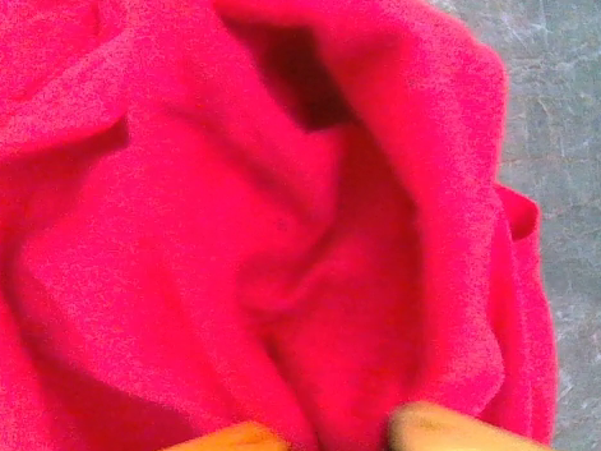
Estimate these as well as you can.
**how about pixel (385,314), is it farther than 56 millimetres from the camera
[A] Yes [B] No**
A

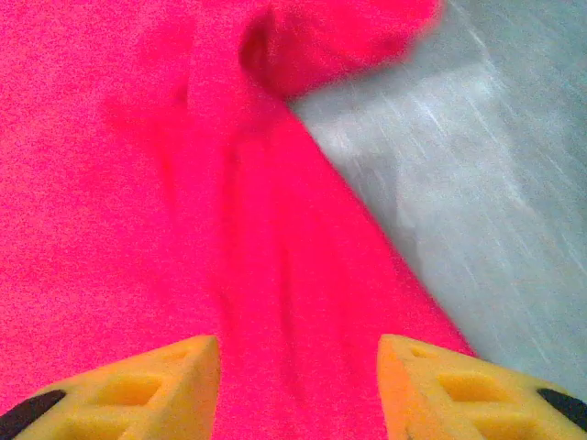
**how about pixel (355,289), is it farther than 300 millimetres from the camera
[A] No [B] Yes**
A

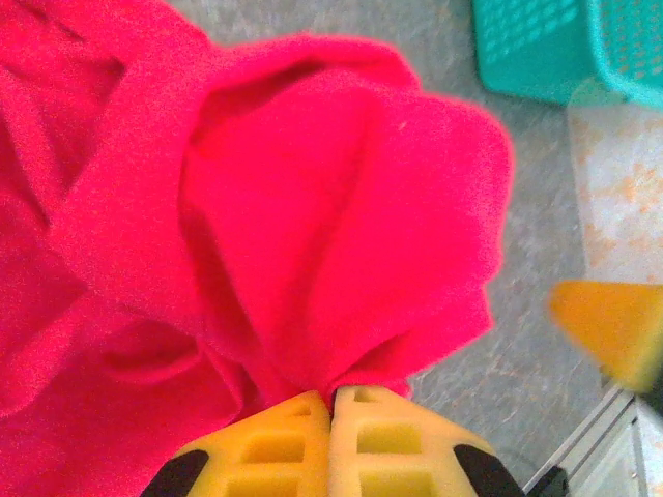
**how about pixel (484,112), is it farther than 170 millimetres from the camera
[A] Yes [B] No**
A

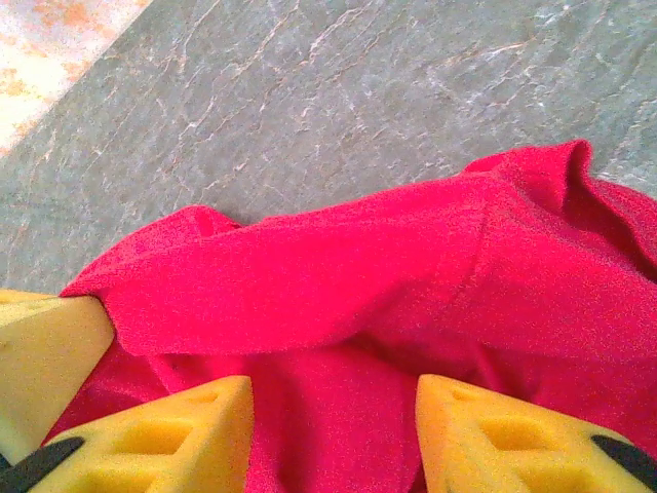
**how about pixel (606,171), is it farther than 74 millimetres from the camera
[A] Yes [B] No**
A

